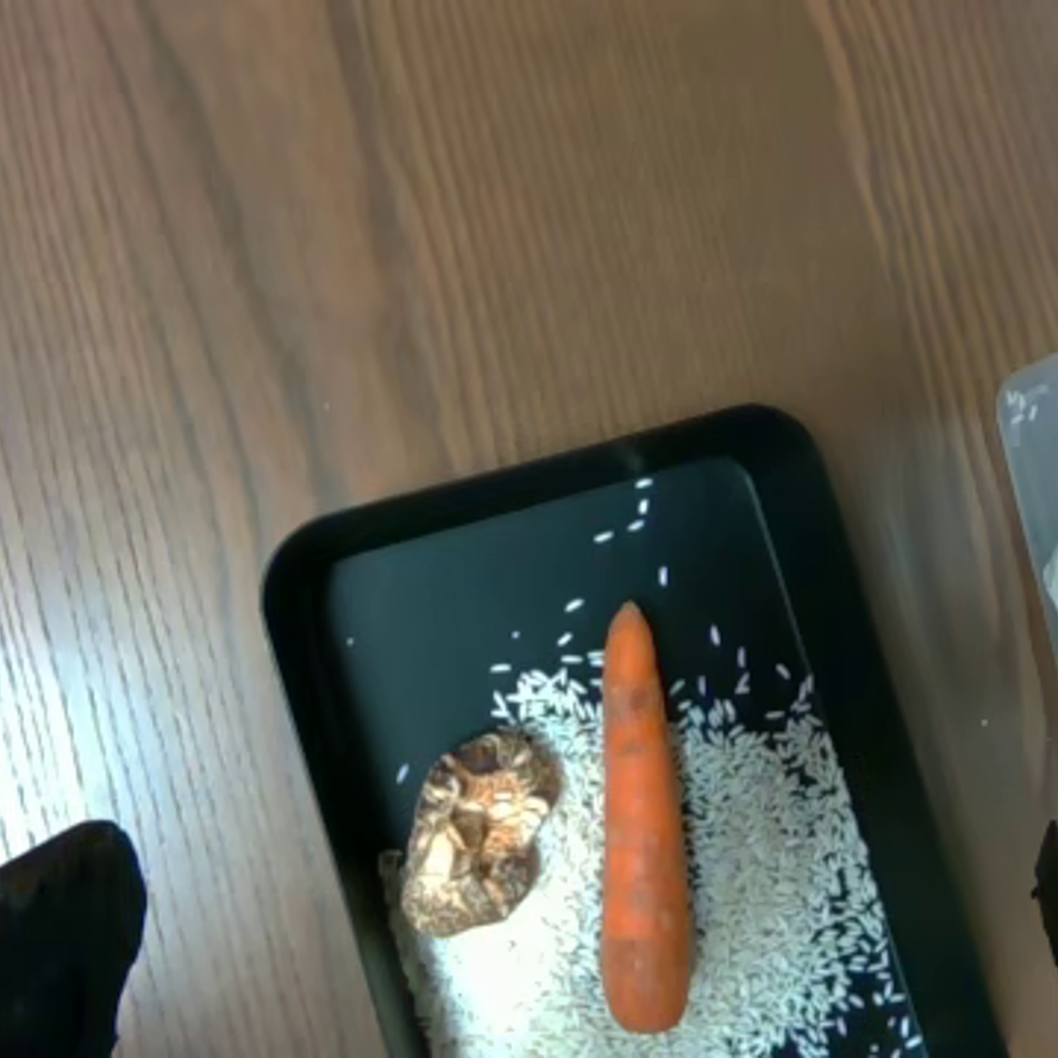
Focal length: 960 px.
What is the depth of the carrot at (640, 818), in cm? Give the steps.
Real span ≈ 2.4 cm
Edges: (606, 818), (680, 818)
Span in the image = 680 - 606 = 74 px
Depth = focal length * real span / span in the image = 960 * 2.4 / 74 = 31.1 cm
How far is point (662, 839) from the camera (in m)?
0.313
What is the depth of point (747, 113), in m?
0.377
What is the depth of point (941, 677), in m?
0.367
